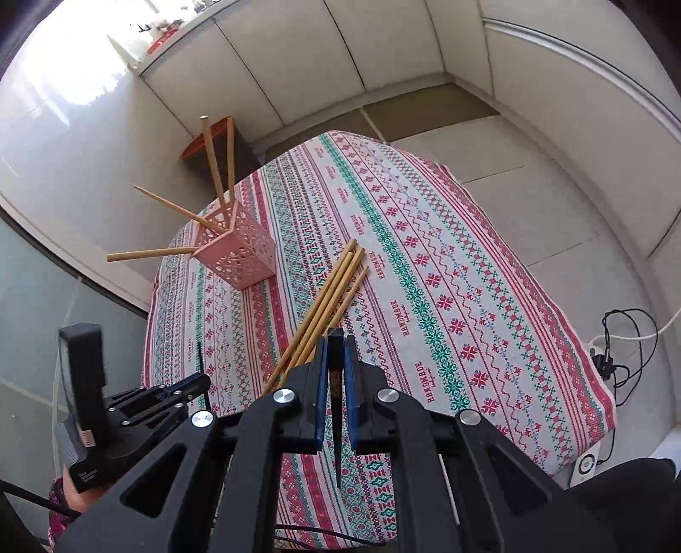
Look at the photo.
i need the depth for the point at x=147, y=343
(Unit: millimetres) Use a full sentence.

The point at x=147, y=343 sits 417mm from the camera.

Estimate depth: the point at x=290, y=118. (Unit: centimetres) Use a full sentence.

From the lens, the point at x=290, y=118 is about 103.3cm away.

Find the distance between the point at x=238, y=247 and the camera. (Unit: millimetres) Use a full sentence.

From the viewpoint of this photo, the point at x=238, y=247 is 306mm away.

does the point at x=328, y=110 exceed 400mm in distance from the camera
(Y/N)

Y

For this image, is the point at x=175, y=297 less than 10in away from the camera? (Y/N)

N

